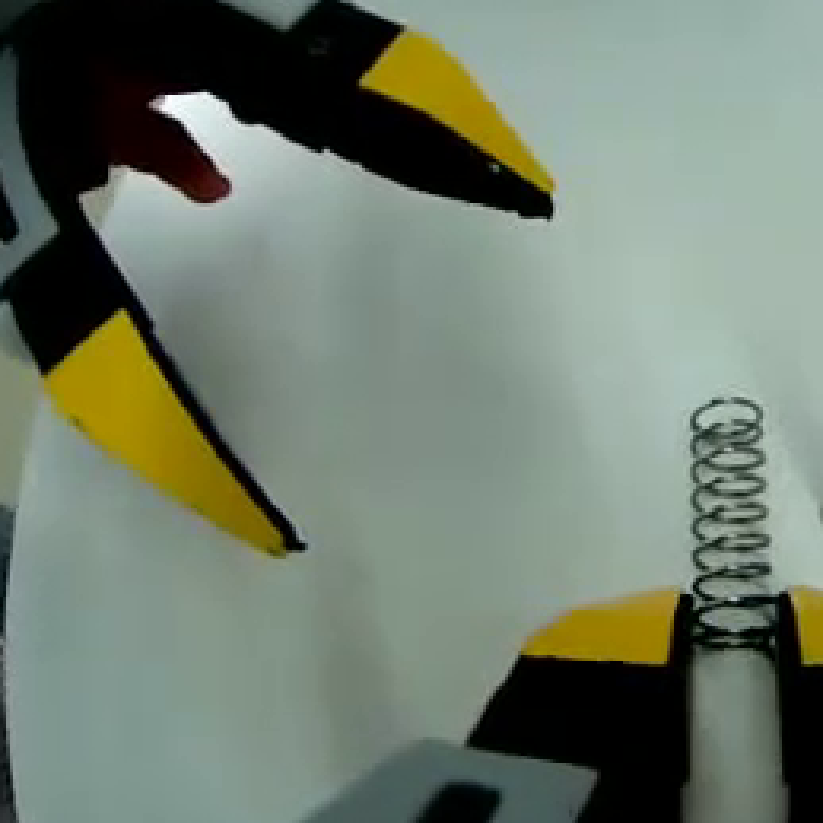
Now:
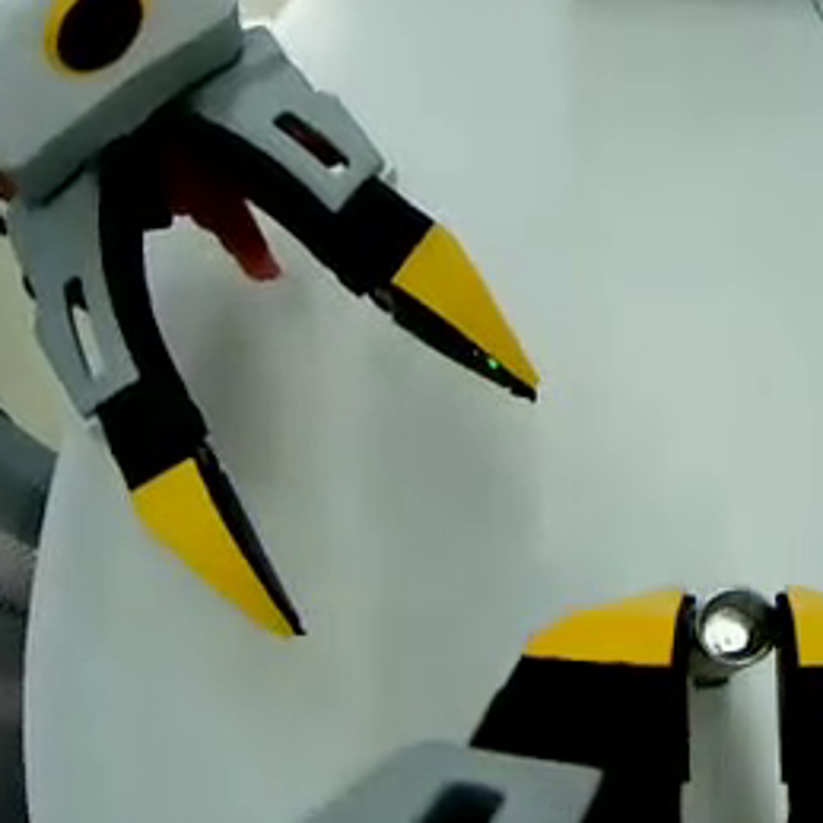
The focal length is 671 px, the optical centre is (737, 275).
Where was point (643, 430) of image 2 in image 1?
[692, 272]
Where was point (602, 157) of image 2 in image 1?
[568, 57]
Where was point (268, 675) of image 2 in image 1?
[281, 691]
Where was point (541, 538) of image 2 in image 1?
[602, 415]
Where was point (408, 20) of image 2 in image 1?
hidden
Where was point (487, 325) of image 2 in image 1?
[483, 123]
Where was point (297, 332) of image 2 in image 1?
[260, 284]
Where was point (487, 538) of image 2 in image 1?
[534, 433]
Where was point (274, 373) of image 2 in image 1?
[244, 332]
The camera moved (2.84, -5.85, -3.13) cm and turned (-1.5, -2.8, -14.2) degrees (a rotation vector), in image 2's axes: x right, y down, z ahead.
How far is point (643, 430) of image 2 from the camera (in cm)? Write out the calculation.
Same point in image 1: (692, 272)
Lens distortion: small
Without the rotation = (692, 272) rotated by (1.5, 2.8, 14.2) degrees = (729, 248)
Shift in y = 248 − 430 = -182 px
Pixels from centre = 248 − 275 = -27 px
Depth = (focal length × move down − pixels from centre × move ahead) / shift = (671 × (-5.85) − (-27) × (-3.13)) / (-182) = (-3925.35 − 84.51) / (-182) = -4009.86 / (-182) = 22.0 cm
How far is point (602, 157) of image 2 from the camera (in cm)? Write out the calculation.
Same point in image 1: (568, 57)
Lens distortion: too large to triangulate
Depth ≈ 29.7 cm
